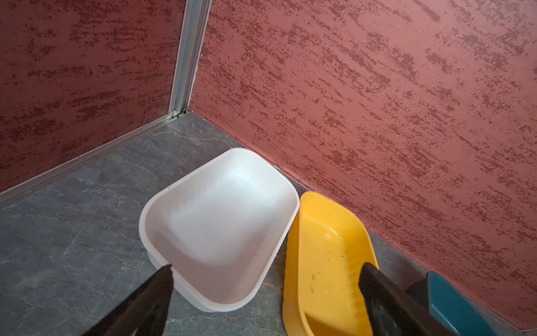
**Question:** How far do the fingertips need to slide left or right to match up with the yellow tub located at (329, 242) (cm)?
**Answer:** Around 13.9 centimetres to the right.

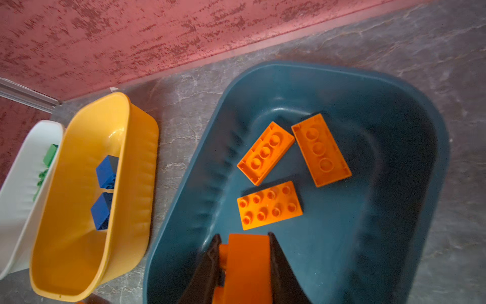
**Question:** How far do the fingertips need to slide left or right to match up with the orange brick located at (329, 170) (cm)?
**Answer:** Around 8.6 centimetres to the right.

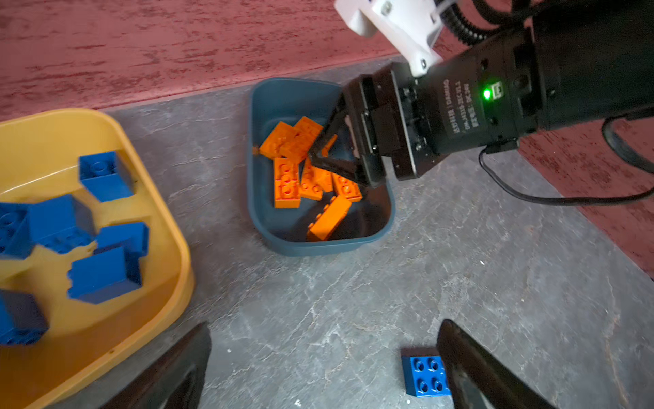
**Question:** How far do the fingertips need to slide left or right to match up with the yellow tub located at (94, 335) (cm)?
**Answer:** Around 20.8 centimetres to the left.

